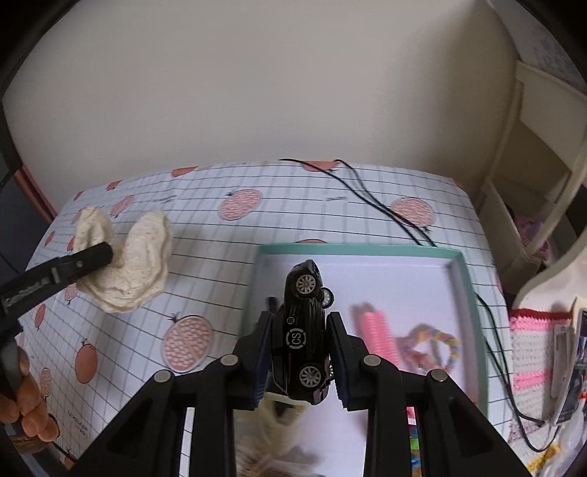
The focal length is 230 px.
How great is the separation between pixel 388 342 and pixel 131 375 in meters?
0.286

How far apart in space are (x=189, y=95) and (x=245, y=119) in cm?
13.8

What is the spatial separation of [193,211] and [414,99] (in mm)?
422

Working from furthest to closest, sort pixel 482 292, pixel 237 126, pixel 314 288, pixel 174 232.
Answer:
pixel 237 126, pixel 174 232, pixel 482 292, pixel 314 288

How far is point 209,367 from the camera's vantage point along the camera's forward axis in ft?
0.233

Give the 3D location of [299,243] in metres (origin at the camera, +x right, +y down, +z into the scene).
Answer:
(0.001, -0.016, 0.235)

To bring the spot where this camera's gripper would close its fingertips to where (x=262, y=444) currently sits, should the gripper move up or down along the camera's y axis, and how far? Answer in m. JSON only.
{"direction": "down", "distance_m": 0.108}

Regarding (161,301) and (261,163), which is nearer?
(161,301)

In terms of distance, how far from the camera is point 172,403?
5.6 centimetres

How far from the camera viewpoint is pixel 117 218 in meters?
0.367

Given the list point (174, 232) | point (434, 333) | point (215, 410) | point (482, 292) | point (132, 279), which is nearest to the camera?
point (215, 410)

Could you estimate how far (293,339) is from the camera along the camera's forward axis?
0.101 m

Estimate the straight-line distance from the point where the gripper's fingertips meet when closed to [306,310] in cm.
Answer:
2.6

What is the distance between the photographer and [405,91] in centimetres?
26.8

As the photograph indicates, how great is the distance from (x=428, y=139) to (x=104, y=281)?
512 mm

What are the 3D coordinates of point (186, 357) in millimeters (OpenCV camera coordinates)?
(-119, 106, 204)

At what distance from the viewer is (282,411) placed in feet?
0.497

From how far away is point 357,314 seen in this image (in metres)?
0.213

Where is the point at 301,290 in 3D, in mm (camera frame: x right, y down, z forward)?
(2, 15, 111)

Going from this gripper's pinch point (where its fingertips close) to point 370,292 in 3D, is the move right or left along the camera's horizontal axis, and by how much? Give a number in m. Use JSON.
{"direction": "right", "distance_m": 0.074}

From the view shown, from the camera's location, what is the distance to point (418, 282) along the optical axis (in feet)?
0.738

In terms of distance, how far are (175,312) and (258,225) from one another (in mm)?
157

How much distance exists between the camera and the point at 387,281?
23.0 centimetres

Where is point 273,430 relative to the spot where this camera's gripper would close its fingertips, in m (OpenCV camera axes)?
(-0.020, 0.101, 0.013)

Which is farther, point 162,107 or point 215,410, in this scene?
point 162,107

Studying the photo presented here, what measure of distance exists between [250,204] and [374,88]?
287mm
